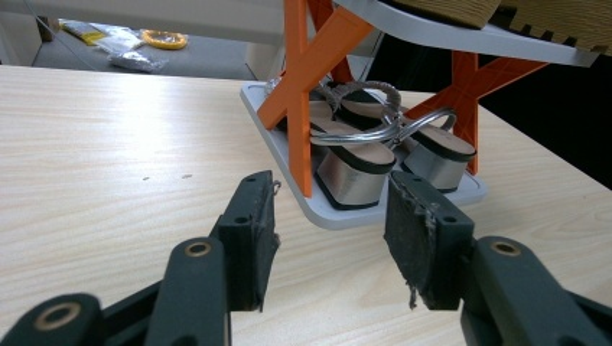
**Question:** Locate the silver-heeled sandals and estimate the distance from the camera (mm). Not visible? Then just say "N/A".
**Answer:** 368,154, 259 millimetres

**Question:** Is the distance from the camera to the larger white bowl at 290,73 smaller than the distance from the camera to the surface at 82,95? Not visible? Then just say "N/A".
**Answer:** N/A

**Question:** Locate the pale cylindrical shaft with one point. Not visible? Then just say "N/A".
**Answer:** N/A

